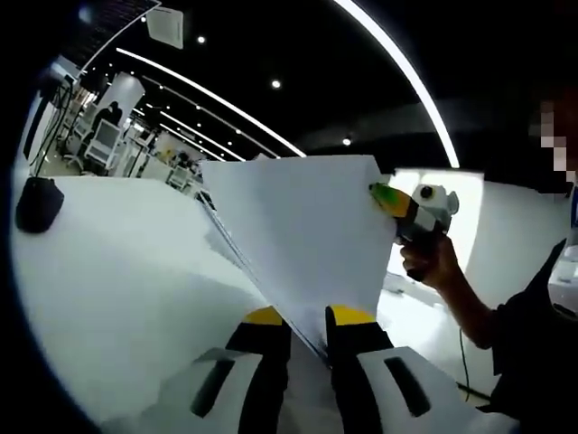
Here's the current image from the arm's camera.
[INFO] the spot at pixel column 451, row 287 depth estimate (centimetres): 25
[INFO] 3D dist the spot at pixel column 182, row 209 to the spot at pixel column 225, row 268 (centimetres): 49
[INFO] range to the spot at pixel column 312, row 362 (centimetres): 17
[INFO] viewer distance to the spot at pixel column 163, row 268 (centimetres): 20
